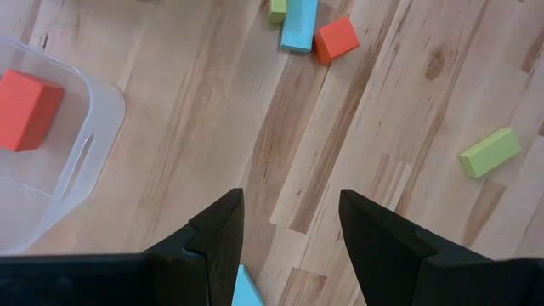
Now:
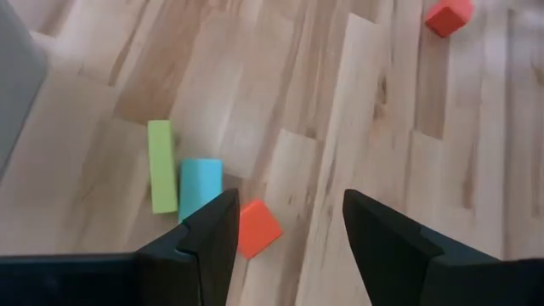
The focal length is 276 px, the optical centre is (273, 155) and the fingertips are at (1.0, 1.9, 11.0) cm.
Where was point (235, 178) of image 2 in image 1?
[326, 7]
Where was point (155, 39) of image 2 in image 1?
out of view
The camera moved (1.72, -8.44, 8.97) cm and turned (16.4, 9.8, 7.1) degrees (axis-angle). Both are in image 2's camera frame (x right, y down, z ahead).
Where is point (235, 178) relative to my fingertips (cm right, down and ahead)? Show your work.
In image 1: (326, 7)
Lens distortion: small
With the camera's turn undone = (326, 7) rotated by (-16.4, -9.8, -7.1) degrees = (263, 97)
Shift in y = 97 - 178 = -81 px
Pixels from centre = 97 - 155 = -58 px
Depth = (focal length * move down - pixels from centre * move ahead) / shift = (276 * (-8.44) - (-58) * 8.97) / (-81) = (-2329.44 - (-520.26)) / (-81) = -1809.18 / (-81) = 22.3 cm
Right of the camera = (x - centre x) * depth / focal length = (235 - 273) * 22.3 / 276 = -3.1 cm
Down from the camera = (y - centre y) * depth / focal length = (178 - 155) * 22.3 / 276 = 1.9 cm
Offset = (right, down, depth) - fingertips = (-3.1, 1.9, 22.3) - (1.0, 1.9, 11.0) = (-4.1, 0.0, 11.3) cm
Is that point where the fingertips would close? no
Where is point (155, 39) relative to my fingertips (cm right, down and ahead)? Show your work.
In image 1: out of view, so can't triangulate
Depth ≈ 22.2 cm
Right of the camera = (x - centre x) * depth / focal length = (155 - 273) * 22.2 / 276 = -9.5 cm
Down from the camera = (y - centre y) * depth / focal length = (39 - 155) * 22.2 / 276 = -9.3 cm
Offset = (right, down, depth) - fingertips = (-9.5, -9.3, 22.2) - (1.0, 1.9, 11.0) = (-10.5, -11.2, 11.2) cm
Is that point where the fingertips would close? no
